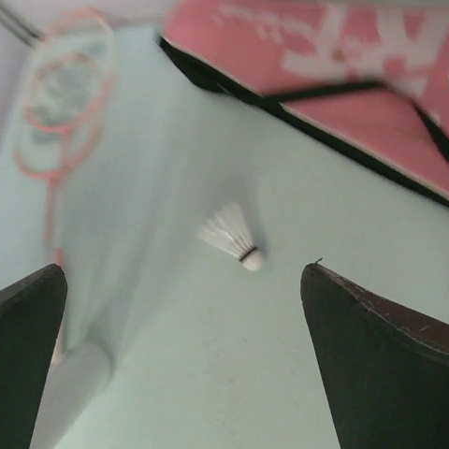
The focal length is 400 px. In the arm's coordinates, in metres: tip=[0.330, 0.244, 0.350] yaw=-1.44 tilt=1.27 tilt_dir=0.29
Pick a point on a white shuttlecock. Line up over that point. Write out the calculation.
White shuttlecock: at (224, 233)
Going straight down, the gripper lands at: (326, 336)
Error right in the picture ≈ -0.107 m
Error up in the picture ≈ 0.130 m
Picture right, in the arm's axes = (cos(yaw), sin(yaw)) = (cos(-1.44), sin(-1.44)) = (0.130, -0.991)
Picture up, in the arm's axes = (-sin(yaw), cos(yaw)) = (0.991, 0.130)
Move = error right × picture right + error up × picture up = -0.107 × (0.130, -0.991) + 0.130 × (0.991, 0.130) = (0.115, 0.123) m
Goal = tip + move = (0.330, 0.244) + (0.115, 0.123) = (0.445, 0.367) m
Distance to move = √(0.115² + 0.123²) = 0.168 m
Already lined up (within 0.02 m)? 0.168 ≥ 0.02, so no
